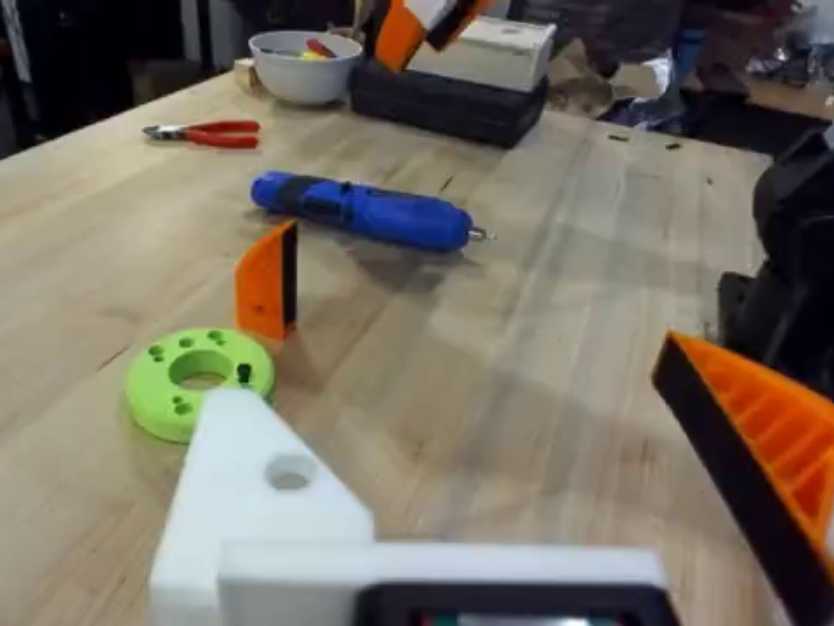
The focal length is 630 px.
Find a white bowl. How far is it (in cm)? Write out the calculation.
Location: (306, 80)
Opposite edges: (256, 67), (353, 67)
Span in the image = 353 - 256 = 97 px
Real span: about 12.5 cm
Distance = focal length * real span / span in the image = 630 * 12.5 / 97 = 81.2 cm
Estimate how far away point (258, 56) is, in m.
0.81
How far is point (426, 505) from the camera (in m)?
0.34
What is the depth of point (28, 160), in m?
0.66
